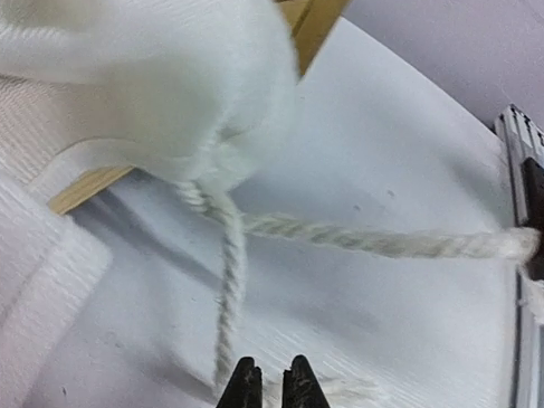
Distance of the spot at (x=245, y=209) from the lens? In mm, please. A rough figure will do. 188 mm.
If I drew a straight line from the spot at (x=245, y=209) to the spot at (x=460, y=102), how long would it be? In mm, please. A rough figure will do. 376 mm.
Does the spot at (x=446, y=120) appear closer to the camera than the spot at (x=152, y=183) in this picture? Return a boolean. False
Please give distance of the spot at (x=330, y=96) from the spot at (x=152, y=183). In mm, please. A rough figure will do. 162 mm.
By what amount is the spot at (x=460, y=102) deeper than the spot at (x=364, y=167)? In mm, please. A rough figure will do. 186 mm.
The spot at (x=330, y=96) closer than 600 mm to the lens? Return a boolean. True
Guess how far the spot at (x=412, y=184) is from the lens. In mm, please. A rough figure will do. 259 mm.
